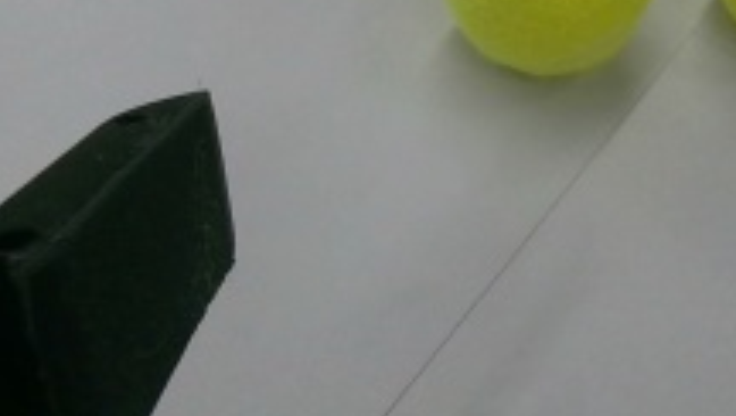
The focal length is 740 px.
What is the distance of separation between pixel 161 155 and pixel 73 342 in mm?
23

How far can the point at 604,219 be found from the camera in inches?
8.53

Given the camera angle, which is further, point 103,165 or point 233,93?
point 233,93

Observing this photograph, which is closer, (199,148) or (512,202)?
(199,148)

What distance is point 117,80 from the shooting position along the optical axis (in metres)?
0.26

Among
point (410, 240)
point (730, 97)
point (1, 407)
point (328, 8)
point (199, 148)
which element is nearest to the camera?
point (1, 407)

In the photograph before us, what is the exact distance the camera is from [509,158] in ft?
0.76

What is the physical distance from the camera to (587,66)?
22.4cm

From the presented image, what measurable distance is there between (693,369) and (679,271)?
30mm

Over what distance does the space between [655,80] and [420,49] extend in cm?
8.3

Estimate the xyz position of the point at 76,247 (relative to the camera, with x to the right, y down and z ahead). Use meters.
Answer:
(-0.025, 0.003, 0.071)

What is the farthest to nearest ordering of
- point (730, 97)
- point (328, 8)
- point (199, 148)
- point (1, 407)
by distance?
point (328, 8)
point (730, 97)
point (199, 148)
point (1, 407)

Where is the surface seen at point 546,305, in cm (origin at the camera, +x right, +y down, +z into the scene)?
(5.1, 2.7, 20.4)

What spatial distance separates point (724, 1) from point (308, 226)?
17.8cm

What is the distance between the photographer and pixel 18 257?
2.65 inches

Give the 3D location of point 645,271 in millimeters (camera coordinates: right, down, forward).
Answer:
(81, 19, 207)

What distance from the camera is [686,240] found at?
211 mm

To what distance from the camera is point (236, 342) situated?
20.5 cm

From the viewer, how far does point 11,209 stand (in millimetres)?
75

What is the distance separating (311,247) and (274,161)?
0.03 metres

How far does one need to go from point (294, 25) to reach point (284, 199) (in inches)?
2.87

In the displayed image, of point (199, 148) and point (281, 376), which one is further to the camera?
point (281, 376)

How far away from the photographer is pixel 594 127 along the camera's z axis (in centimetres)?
23.5
